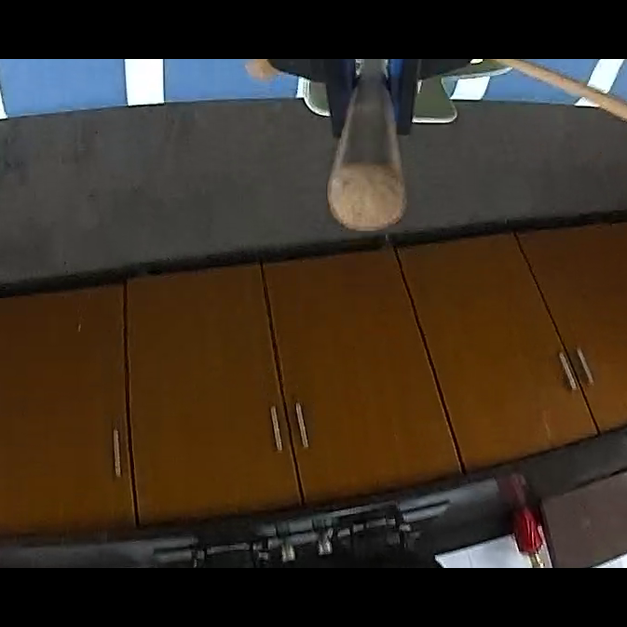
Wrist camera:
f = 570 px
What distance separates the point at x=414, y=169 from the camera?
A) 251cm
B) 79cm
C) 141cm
C
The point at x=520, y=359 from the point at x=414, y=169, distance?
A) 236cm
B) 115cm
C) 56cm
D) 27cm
C
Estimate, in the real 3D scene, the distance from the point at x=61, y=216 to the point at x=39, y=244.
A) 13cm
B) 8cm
A
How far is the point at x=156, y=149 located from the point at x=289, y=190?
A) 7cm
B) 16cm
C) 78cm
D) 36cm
D
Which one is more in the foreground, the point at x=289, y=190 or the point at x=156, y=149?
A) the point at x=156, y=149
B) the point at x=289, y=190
A
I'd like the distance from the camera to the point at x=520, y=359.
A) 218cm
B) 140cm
B
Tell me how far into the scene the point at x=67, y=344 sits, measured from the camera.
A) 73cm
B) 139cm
B
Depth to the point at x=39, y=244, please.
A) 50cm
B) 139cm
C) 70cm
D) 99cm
B
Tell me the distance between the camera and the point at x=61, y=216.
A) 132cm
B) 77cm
A
